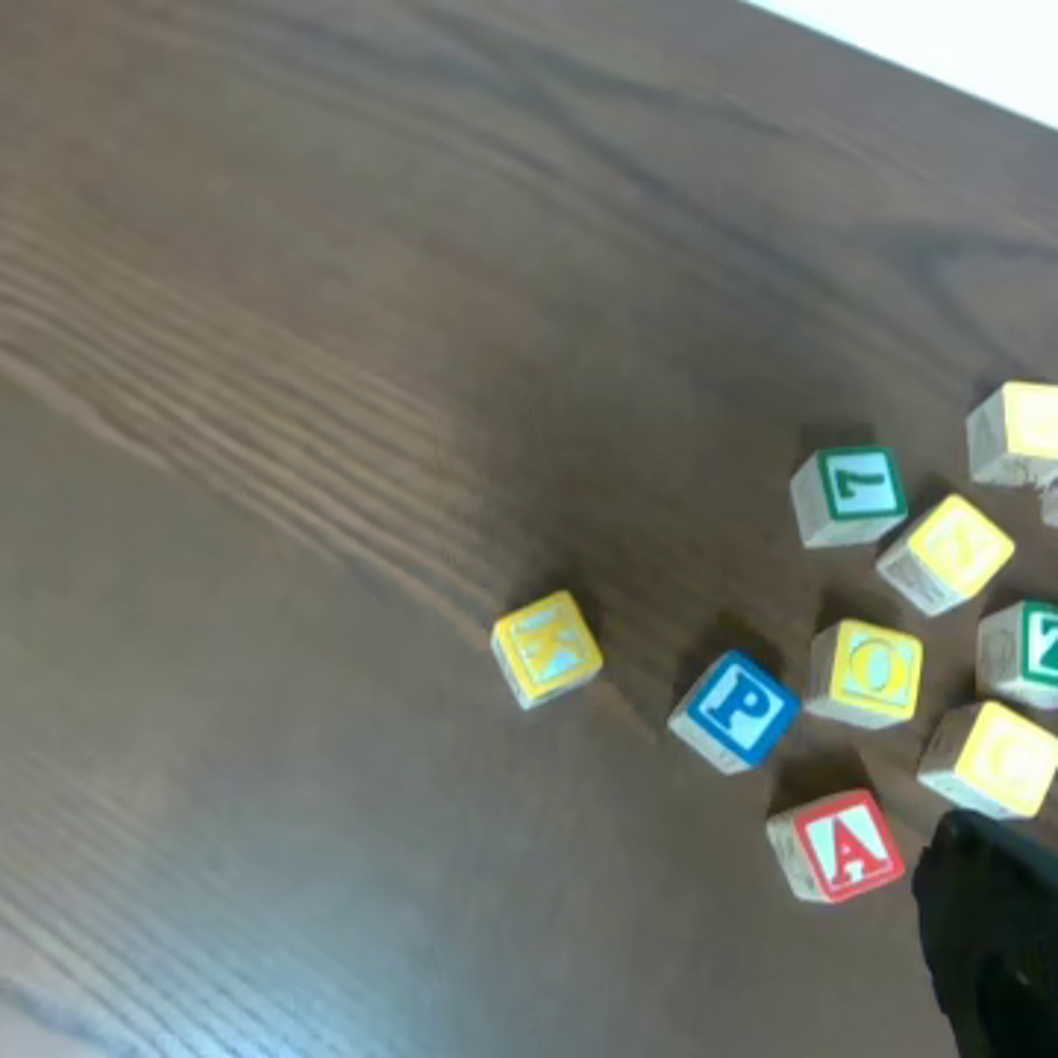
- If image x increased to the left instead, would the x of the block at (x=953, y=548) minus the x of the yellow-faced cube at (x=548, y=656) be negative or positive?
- negative
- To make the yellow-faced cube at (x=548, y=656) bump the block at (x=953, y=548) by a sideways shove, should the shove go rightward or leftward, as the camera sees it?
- rightward
